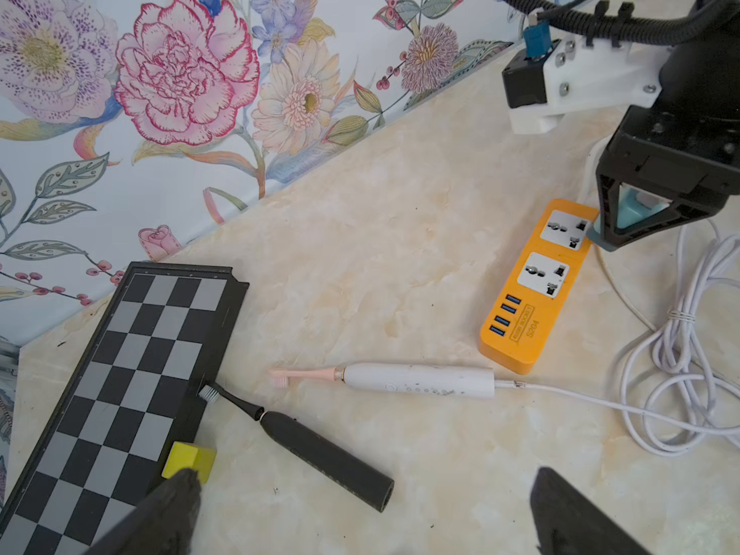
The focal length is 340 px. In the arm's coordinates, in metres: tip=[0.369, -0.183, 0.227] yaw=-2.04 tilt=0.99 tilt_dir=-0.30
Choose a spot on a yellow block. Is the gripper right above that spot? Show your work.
Yellow block: pixel (187, 457)
Spot straight below the gripper: (432, 494)
Gap right in the picture ~ -0.215 m
Gap up in the picture ~ 0.029 m
Picture right, in the arm's axes = (cos(yaw), sin(yaw)) = (cos(-2.04), sin(-2.04)) = (-0.452, -0.892)
Picture up, in the arm's axes = (-sin(yaw), cos(yaw)) = (0.892, -0.452)
Move = gap right * picture right + gap up * picture up = -0.215 * (-0.452, -0.892) + 0.029 * (0.892, -0.452) = (0.123, 0.179) m
Target = tip + move = (0.369, -0.183) + (0.123, 0.179) = (0.492, -0.004) m
Distance to move = sqrt(0.123**2 + 0.179**2) = 0.217 m
Lined up (within 0.02 m)? 0.217 >= 0.02, so no
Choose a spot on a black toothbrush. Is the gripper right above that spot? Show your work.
Black toothbrush: pixel (302, 441)
Spot straight below the gripper: (432, 494)
Gap right in the picture ~ -0.108 m
Gap up in the picture ~ 0.038 m
Picture right, in the arm's axes = (cos(yaw), sin(yaw)) = (cos(-2.04), sin(-2.04)) = (-0.452, -0.892)
Picture up, in the arm's axes = (-sin(yaw), cos(yaw)) = (0.892, -0.452)
Move = gap right * picture right + gap up * picture up = -0.108 * (-0.452, -0.892) + 0.038 * (0.892, -0.452) = (0.083, 0.079) m
Target = tip + move = (0.369, -0.183) + (0.083, 0.079) = (0.452, -0.104) m
Distance to move = sqrt(0.083**2 + 0.079**2) = 0.115 m
Lined up (within 0.02 m)? 0.115 >= 0.02, so no
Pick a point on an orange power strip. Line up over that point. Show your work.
Orange power strip: pixel (525, 313)
Spot straight below the gripper: (432, 494)
Gap right in the picture ~ 0.093 m
Gap up in the picture ~ 0.126 m
Picture right, in the arm's axes = (cos(yaw), sin(yaw)) = (cos(-2.04), sin(-2.04)) = (-0.452, -0.892)
Picture up, in the arm's axes = (-sin(yaw), cos(yaw)) = (0.892, -0.452)
Move = gap right * picture right + gap up * picture up = 0.093 * (-0.452, -0.892) + 0.126 * (0.892, -0.452) = (0.070, -0.140) m
Target = tip + move = (0.369, -0.183) + (0.070, -0.140) = (0.439, -0.323) m
Distance to move = sqrt(0.070**2 + (-0.140)**2) = 0.157 m
Lined up to begin with (within 0.02 m)? 0.157 >= 0.02, so no
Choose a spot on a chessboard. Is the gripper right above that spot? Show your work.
Chessboard: pixel (130, 406)
Spot straight below the gripper: (432, 494)
Gap right in the picture ~ -0.292 m
Gap up in the picture ~ 0.073 m
Picture right, in the arm's axes = (cos(yaw), sin(yaw)) = (cos(-2.04), sin(-2.04)) = (-0.452, -0.892)
Picture up, in the arm's axes = (-sin(yaw), cos(yaw)) = (0.892, -0.452)
Move = gap right * picture right + gap up * picture up = -0.292 * (-0.452, -0.892) + 0.073 * (0.892, -0.452) = (0.197, 0.227) m
Target = tip + move = (0.369, -0.183) + (0.197, 0.227) = (0.566, 0.044) m
Distance to move = sqrt(0.197**2 + 0.227**2) = 0.301 m
Lined up (within 0.02 m)? 0.301 >= 0.02, so no
